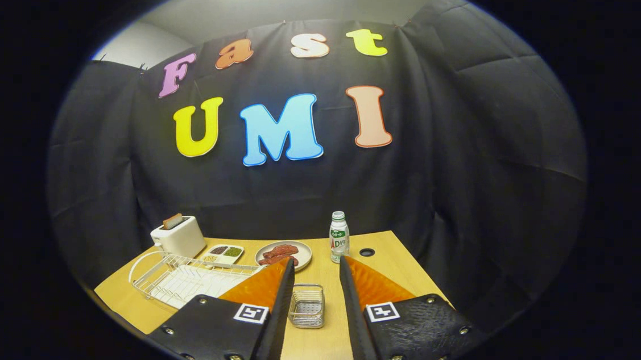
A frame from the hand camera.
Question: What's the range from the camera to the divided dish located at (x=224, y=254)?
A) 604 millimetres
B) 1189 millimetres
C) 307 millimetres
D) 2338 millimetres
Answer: A

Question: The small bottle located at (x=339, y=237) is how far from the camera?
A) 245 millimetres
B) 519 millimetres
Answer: B

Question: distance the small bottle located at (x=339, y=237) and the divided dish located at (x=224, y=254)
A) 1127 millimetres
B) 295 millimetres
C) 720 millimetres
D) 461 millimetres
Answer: D

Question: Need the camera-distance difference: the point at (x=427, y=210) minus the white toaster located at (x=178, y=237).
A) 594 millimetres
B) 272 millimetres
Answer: B

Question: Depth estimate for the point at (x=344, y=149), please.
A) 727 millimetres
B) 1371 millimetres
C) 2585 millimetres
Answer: A

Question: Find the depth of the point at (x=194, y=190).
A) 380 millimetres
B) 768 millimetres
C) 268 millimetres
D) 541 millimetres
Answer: B

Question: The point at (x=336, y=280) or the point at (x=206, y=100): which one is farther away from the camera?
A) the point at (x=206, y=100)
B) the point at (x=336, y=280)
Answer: A

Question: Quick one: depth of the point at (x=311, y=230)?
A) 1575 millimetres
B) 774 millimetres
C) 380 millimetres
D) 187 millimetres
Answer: B

